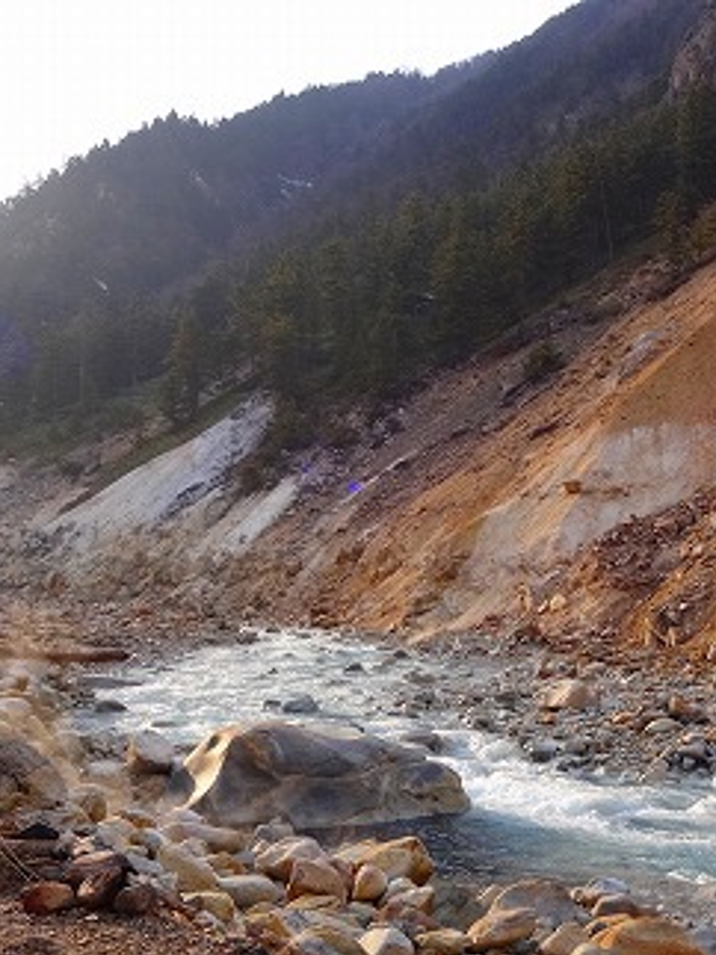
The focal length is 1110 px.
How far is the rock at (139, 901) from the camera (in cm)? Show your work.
Opposite edges: (112, 904), (160, 904)
Actual span ~ 31.3 cm
Apparent span = 160 - 112 = 48 px
Depth = focal length * actual span / apparent span = 1110 * 31.3 / 48 = 723.8 cm
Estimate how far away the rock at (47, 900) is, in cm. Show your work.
Opposite edges: (19, 901), (75, 894)
Actual span ~ 36.5 cm
Apparent span = sqrt((75 - 19)**2 + (901 - 894)**2) = 56 px
Depth = focal length * actual span / apparent span = 1110 * 36.5 / 56 = 723.5 cm
